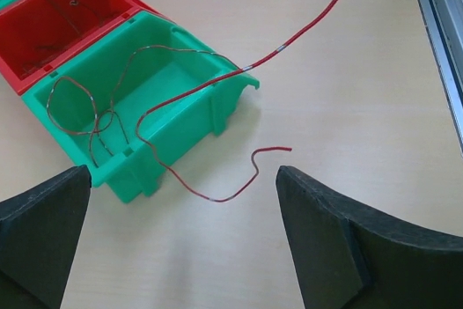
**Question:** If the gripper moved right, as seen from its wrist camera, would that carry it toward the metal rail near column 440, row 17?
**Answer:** Yes.

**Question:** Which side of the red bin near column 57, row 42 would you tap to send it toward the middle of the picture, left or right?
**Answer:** Left.

